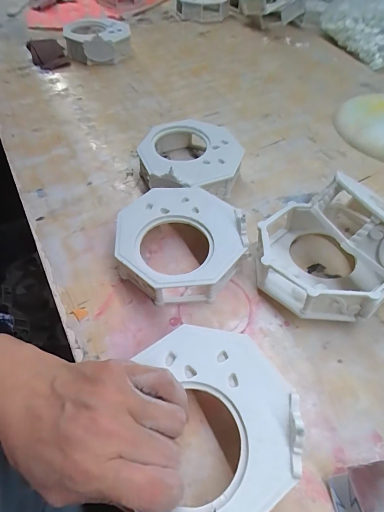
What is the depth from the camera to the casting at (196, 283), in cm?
29.8
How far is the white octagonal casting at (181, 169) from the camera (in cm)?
36.9
